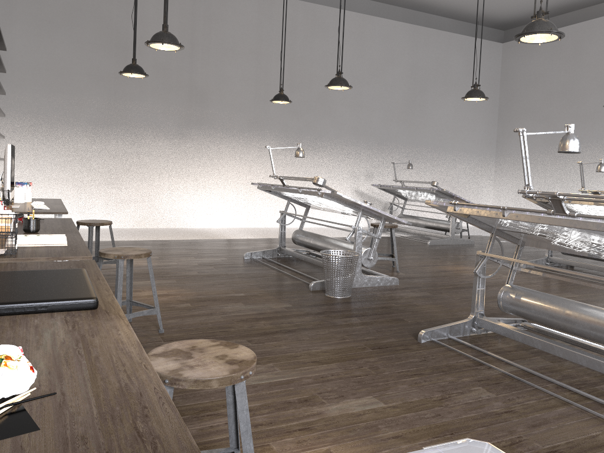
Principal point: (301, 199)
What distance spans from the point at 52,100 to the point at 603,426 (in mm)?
8291

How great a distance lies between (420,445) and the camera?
206 cm

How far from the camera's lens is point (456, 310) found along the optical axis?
425cm

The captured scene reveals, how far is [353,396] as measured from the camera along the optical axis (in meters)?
2.49

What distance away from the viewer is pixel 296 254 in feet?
19.8

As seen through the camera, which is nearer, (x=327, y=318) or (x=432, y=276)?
(x=327, y=318)

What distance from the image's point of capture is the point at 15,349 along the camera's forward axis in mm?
973

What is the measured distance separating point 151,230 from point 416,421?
276 inches

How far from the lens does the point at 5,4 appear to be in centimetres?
783

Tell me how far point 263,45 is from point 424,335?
295 inches

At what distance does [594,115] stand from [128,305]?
9.98m

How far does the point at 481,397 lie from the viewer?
254 centimetres

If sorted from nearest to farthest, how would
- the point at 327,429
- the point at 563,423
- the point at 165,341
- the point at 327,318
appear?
1. the point at 327,429
2. the point at 563,423
3. the point at 165,341
4. the point at 327,318

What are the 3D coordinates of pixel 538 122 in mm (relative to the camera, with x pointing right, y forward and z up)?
(5186, 11439, 1682)

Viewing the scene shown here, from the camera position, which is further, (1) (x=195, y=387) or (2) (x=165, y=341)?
(2) (x=165, y=341)

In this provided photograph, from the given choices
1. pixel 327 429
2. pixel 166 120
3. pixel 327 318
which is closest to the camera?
pixel 327 429

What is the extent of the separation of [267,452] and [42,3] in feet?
27.0

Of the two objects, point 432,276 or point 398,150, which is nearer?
point 432,276

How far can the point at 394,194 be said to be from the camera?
1008 cm

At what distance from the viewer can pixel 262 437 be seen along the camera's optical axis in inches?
81.5

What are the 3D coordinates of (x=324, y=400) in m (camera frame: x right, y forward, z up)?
(0.11, 2.43, -0.94)

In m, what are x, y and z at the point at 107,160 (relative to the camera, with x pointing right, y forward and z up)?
(-3.21, 8.61, 0.64)

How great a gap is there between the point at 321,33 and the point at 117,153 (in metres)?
4.53
